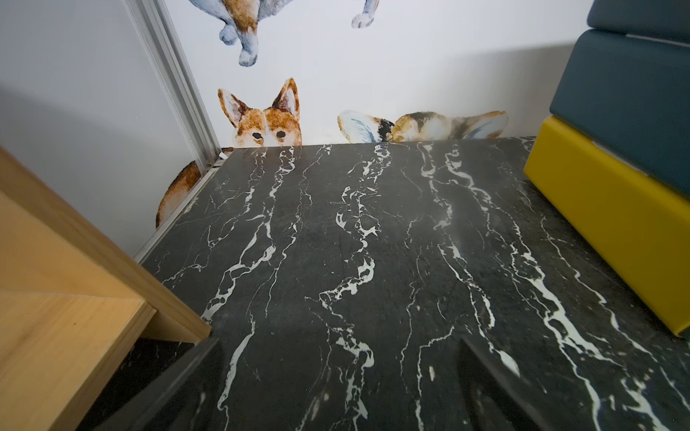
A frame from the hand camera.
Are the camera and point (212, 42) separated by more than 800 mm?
No
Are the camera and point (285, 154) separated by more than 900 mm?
No
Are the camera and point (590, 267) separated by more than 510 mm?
No
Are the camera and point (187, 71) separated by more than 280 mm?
Yes
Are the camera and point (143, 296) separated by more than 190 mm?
No
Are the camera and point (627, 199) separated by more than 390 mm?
No
